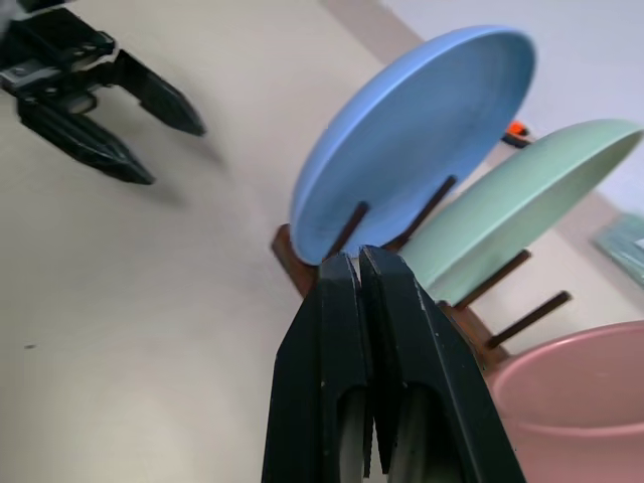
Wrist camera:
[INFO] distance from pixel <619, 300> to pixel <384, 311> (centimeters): 47.0
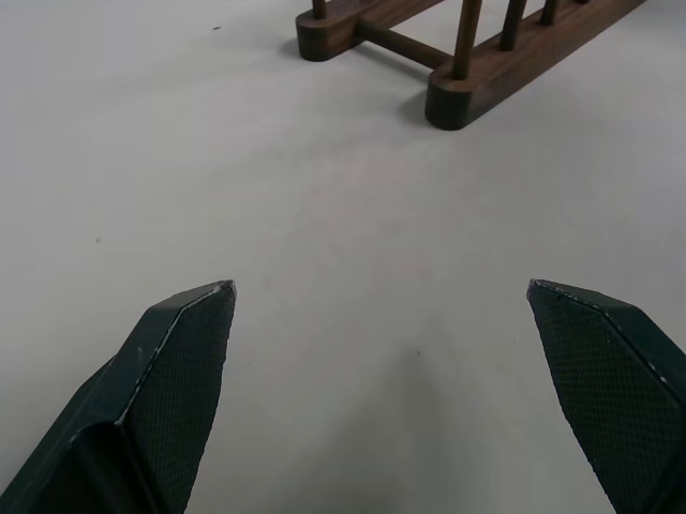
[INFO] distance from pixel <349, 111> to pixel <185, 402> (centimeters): 16.9
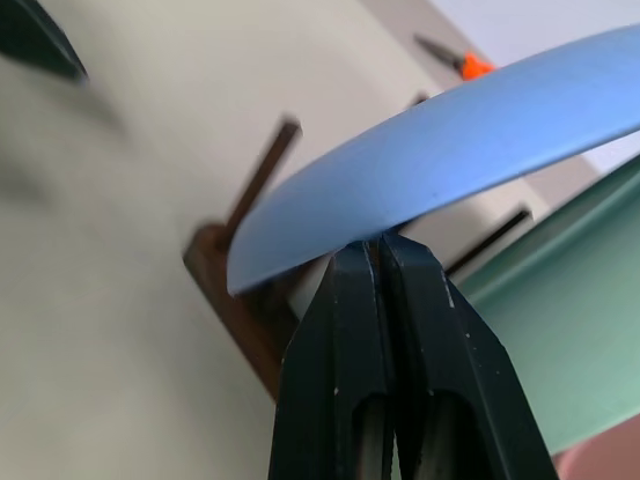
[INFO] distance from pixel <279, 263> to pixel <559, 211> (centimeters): 7.8
